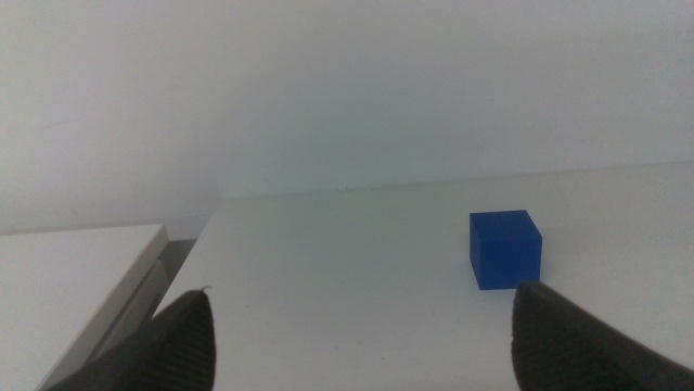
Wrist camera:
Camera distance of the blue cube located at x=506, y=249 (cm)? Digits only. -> 39.9
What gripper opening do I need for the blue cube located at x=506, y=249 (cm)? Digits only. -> 5.8
